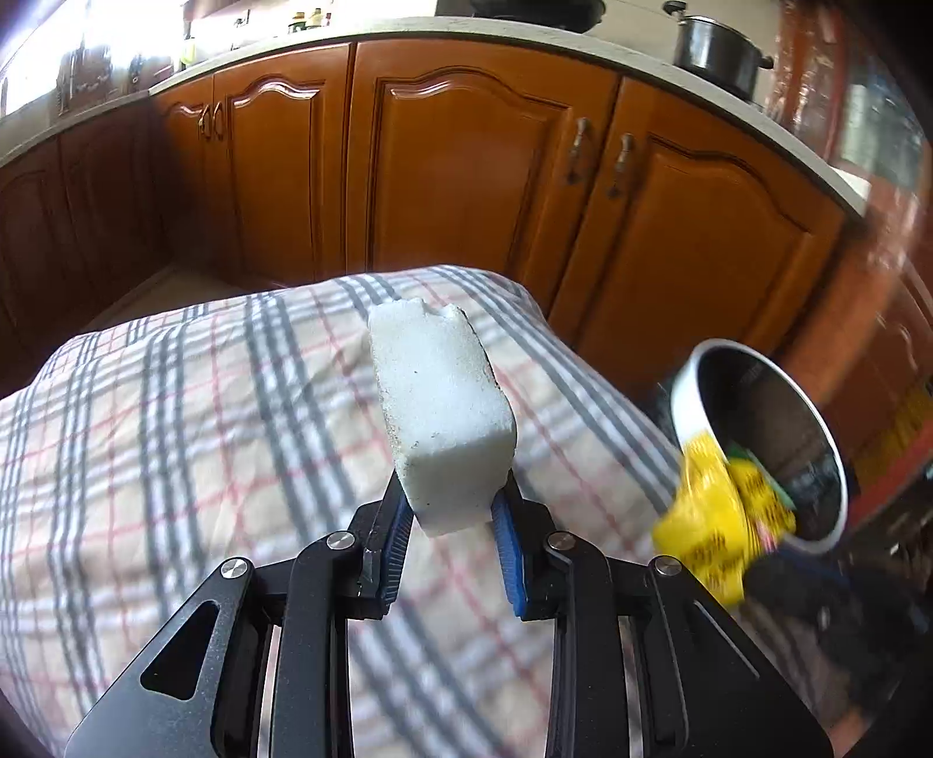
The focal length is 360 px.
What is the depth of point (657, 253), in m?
0.495
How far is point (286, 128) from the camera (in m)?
0.570
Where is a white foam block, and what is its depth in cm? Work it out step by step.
Location: (445, 409)
Edges: (385, 425), (505, 397)
Span in the image = √((505 - 385)² + (425 - 397)²) = 123 px
Real span ≈ 2.7 cm
Depth = focal length · real span / span in the image = 360 · 2.7 / 123 = 7.9 cm
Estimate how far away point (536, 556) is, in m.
0.075
